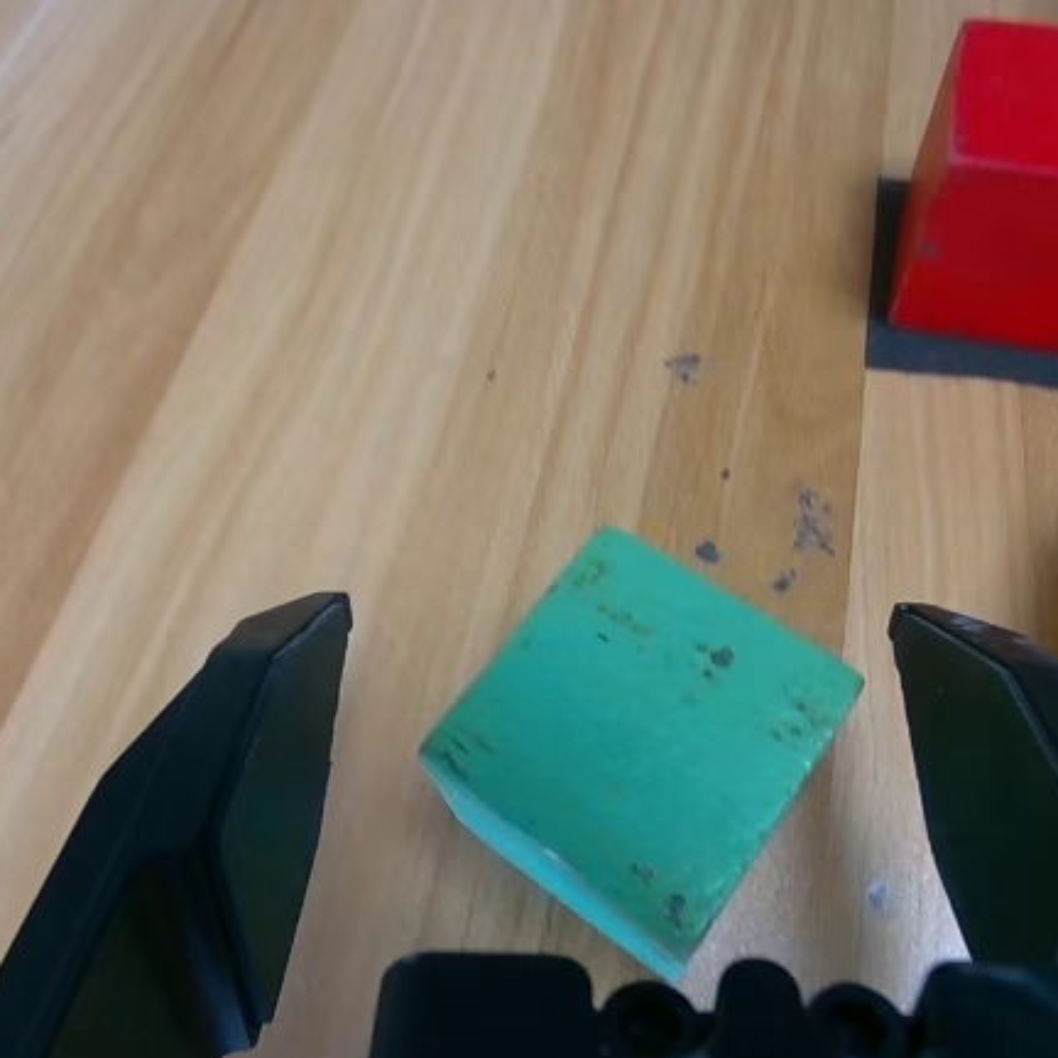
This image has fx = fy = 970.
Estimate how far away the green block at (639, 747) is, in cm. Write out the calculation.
Physical size ≈ 4.0 cm
Endpoints: (496, 656), (773, 832)
Apparent size = √((773 - 496)² + (832 - 656)²) = 328 px
Depth = focal length · physical size / apparent size = 970 · 4.0 / 328 = 11.8 cm
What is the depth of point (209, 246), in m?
0.22
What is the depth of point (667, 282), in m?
0.21
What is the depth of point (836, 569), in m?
0.17
